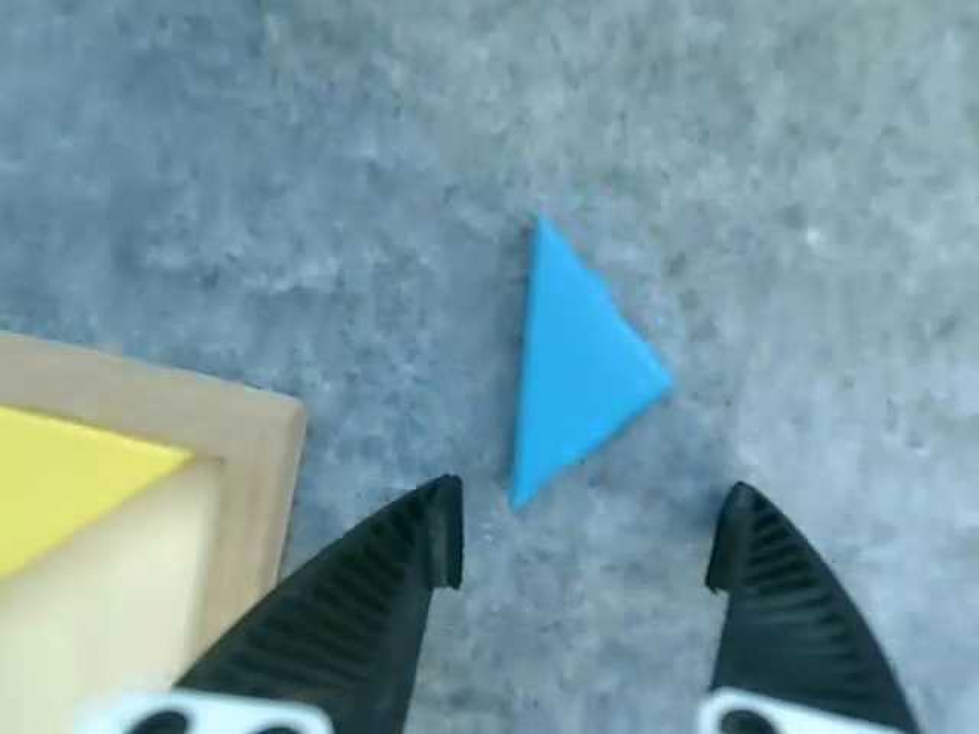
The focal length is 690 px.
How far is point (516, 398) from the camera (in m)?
0.12
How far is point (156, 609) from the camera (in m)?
0.12
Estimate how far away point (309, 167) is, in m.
0.12
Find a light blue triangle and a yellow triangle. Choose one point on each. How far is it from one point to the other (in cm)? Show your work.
Light blue triangle: pixel (592, 373), depth ≈ 11.4 cm
Yellow triangle: pixel (66, 473), depth ≈ 11.3 cm
Gap across the image ≈ 8.7 cm
Depth gap = 11.4 - 11.3 = 0.1 cm
Distance = √(gap across the image² + depth gap²) = √(8.7² + 0.1²) = 8.7 cm
